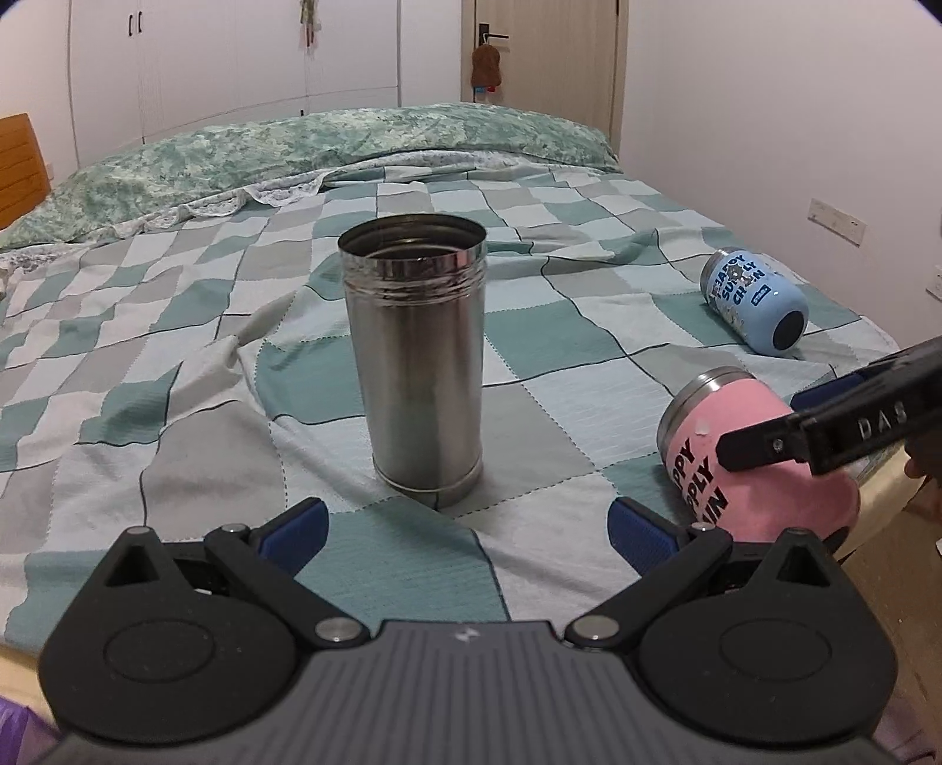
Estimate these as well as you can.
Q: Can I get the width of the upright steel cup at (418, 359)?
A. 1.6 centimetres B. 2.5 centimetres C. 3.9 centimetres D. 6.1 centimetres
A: D
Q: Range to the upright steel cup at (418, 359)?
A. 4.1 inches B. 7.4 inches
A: B
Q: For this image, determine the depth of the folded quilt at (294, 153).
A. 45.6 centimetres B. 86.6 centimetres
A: B
